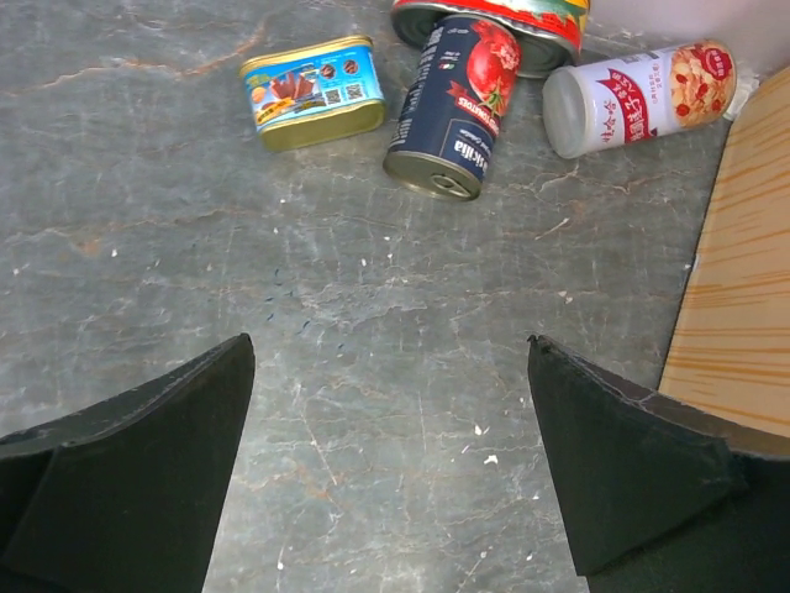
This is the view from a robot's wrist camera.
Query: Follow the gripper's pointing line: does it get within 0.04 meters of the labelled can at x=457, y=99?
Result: No.
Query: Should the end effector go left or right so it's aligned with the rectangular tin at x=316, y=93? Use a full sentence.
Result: With respect to the fingers, the rectangular tin at x=316, y=93 is located on the left.
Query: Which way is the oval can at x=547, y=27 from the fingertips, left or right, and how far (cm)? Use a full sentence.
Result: Compared with the fingertips, the oval can at x=547, y=27 sits off to the side by 11.0 centimeters right.
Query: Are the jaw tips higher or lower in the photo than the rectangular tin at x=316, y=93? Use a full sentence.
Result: The jaw tips are lower in the photo.
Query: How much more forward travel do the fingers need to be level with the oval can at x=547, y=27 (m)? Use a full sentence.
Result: Along the gripper's pointing direction, the oval can at x=547, y=27 lies ahead of the fingertips by 0.276 meters.
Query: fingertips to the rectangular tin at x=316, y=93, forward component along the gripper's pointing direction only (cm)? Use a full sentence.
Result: For the fingertips to be even with the rectangular tin at x=316, y=93, the arm must advance 23.9 centimeters.
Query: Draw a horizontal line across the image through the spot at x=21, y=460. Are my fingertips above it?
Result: Yes.
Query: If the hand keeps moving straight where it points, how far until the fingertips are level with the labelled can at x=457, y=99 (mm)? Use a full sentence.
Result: Ignoring sideways offset, the labelled can at x=457, y=99 is ahead of the fingertips along the gripper's axis by 222 millimeters.
